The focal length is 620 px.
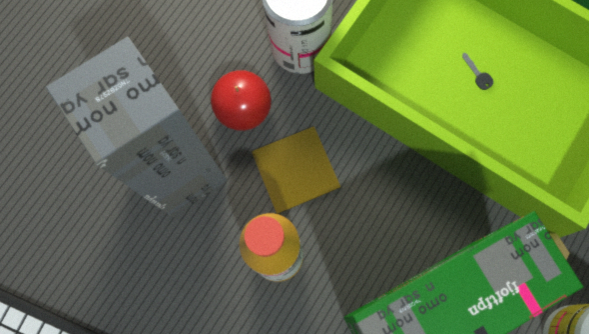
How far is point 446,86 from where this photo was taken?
665mm

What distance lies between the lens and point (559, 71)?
664 mm

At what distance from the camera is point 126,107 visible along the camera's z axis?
436 millimetres

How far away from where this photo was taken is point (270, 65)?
2.240 feet

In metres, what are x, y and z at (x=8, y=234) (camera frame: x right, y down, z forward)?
(-0.290, 0.068, 0.650)

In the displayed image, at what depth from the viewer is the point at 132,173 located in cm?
48.1

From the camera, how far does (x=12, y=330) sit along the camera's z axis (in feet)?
2.01

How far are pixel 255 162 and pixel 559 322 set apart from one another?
34.0 cm

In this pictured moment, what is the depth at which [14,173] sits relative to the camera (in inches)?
26.20

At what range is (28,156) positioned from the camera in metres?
0.67

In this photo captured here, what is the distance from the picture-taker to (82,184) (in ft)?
2.16

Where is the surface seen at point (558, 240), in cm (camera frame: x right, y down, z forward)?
(26.4, 7.4, 60.3)

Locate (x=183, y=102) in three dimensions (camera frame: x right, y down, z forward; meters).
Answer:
(-0.120, -0.070, 0.677)
